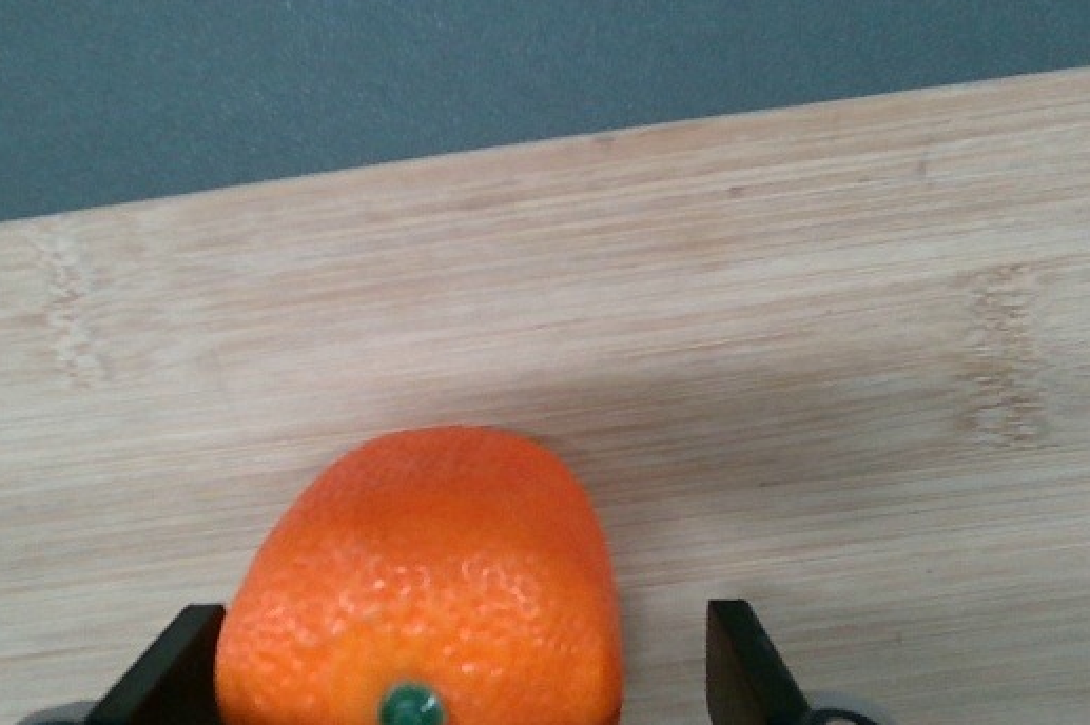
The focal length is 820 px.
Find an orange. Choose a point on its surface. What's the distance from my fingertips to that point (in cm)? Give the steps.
Where the fingertips would meet: pixel (471, 655), depth ≈ 16.4 cm
Orange: pixel (420, 673), depth ≈ 11.0 cm
Forward = object depth − fingertip depth = 11.0 − 16.4 = -5.4 cm
Right of the fingertips ≈ -0.4 cm
Down from the fingertips ≈ -1.8 cm
Total distance = √(forward² + right² + down²) = √((-5.4)² + (-0.4)² + (-1.8)²) = 5.7 cm
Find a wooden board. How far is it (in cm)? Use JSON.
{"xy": [850, 357], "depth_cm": 16.1}
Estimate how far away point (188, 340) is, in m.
0.164
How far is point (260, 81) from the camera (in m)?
0.169
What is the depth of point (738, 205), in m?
0.157
